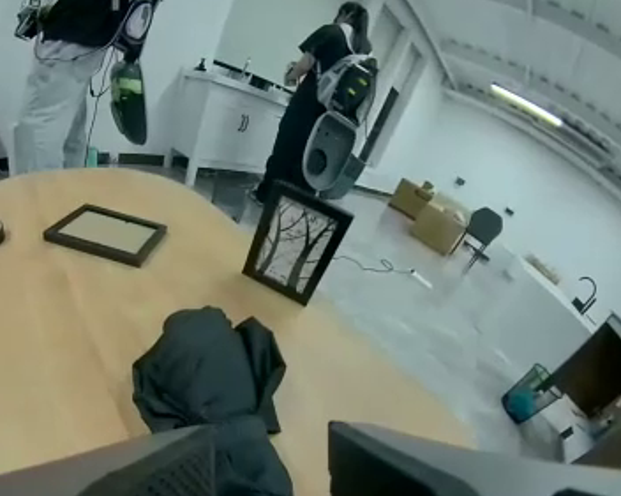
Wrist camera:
Operator: Tell me the distance from the viewpoint to the umbrella at (x=209, y=368). [cm] Format: JSON
Robot: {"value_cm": 17.6}
Operator: Tell me how far into the scene the table at (x=94, y=334) sits, measured from the camera. [cm] Format: JSON
Robot: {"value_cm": 19.8}
Operator: How far does the camera sit from the spot at pixel (x=161, y=180)? [cm] Format: JSON
Robot: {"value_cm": 57.4}
Operator: Roughly how far is the table at (x=94, y=334) from the umbrella at (x=209, y=368) in the actual scene? [cm] Format: JSON
Robot: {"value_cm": 13.6}
